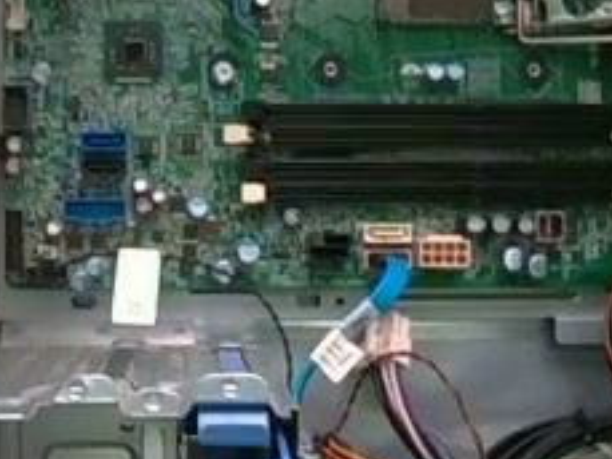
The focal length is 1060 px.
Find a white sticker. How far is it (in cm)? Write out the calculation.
Location: (134, 265)
Opposite edges: (136, 249), (136, 324)
Size in the image = 324 - 249 = 75 px
Physical size ≈ 2.4 cm
Distance = focal length · physical size / size in the image = 1060 · 2.4 / 75 = 33.9 cm
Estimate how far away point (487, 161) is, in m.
0.383
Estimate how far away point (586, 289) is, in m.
0.397
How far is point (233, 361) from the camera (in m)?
0.301
